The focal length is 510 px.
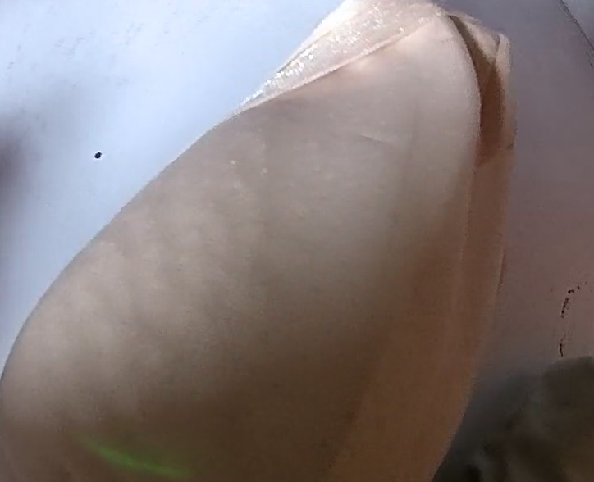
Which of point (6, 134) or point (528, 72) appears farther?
point (528, 72)

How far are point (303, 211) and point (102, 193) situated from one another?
0.326 feet

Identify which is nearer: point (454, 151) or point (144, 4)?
point (454, 151)

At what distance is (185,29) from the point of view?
7.24 inches

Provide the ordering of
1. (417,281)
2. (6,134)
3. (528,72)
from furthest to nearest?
(528,72) > (6,134) > (417,281)

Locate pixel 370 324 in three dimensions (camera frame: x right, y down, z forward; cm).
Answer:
(1.2, 1.3, 7.9)

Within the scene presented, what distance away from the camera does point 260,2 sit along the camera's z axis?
0.194m

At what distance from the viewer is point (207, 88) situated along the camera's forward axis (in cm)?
17.8

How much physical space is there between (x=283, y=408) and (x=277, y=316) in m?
0.014

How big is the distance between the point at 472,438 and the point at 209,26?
17.9 centimetres

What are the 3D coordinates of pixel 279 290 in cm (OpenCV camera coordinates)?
(-0.3, 0.8, 8.0)

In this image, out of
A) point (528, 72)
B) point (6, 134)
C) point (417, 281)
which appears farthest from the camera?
point (528, 72)

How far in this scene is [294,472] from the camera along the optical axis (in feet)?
0.235

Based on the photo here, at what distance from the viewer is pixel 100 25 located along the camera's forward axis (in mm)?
176

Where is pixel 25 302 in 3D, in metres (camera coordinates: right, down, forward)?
(-0.086, 0.018, 0.144)

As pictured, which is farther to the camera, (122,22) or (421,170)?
(122,22)

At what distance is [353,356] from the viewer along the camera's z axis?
78mm

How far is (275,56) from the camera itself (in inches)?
7.40

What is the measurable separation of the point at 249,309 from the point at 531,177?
0.165 m

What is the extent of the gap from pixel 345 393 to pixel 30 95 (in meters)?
0.156

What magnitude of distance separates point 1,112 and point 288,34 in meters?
0.114

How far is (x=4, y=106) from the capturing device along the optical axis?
15.9 cm

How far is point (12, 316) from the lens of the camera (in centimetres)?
14.1
